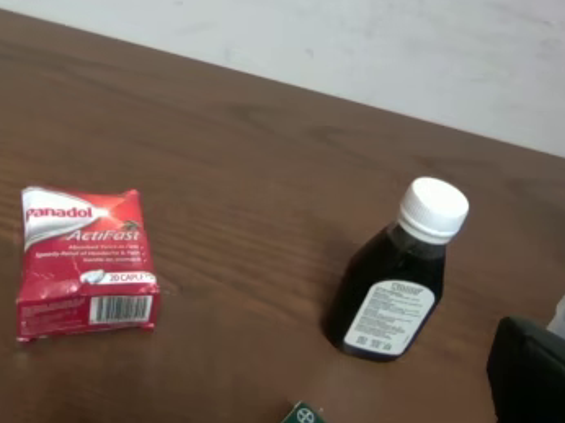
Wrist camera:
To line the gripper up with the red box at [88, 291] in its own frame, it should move 7 cm left and 10 cm down.
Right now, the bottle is 20 cm from the gripper tips.
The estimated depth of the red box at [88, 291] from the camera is 27 cm.
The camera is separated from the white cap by 25 cm.
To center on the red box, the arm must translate left.
